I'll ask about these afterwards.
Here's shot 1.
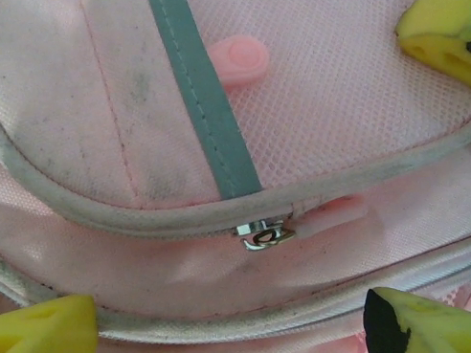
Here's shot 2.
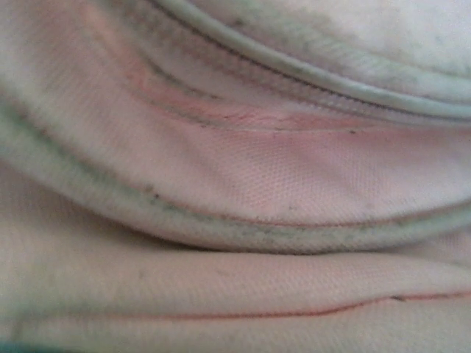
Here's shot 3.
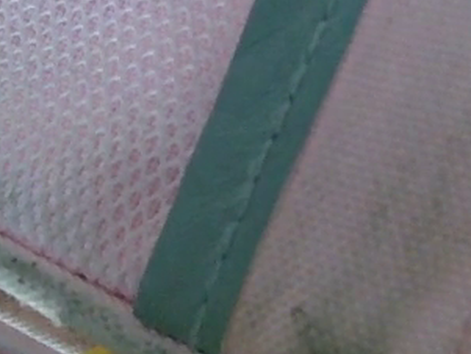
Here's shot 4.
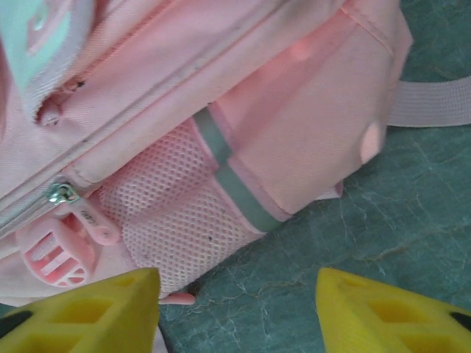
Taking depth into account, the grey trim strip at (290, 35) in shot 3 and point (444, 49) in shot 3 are 18 millimeters apart.
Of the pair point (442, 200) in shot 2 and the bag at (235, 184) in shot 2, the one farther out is point (442, 200) in shot 2.
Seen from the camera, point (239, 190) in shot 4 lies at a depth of 127 millimeters.
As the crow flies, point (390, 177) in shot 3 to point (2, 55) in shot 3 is 52 millimeters.
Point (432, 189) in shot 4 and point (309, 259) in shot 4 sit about 78 millimeters from each other.
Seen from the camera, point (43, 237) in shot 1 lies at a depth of 95 millimeters.
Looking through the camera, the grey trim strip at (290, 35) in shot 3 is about 69 millimeters away.
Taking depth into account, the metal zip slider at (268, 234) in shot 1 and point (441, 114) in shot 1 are 61 millimeters apart.
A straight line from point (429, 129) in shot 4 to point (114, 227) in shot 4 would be 176 millimeters long.
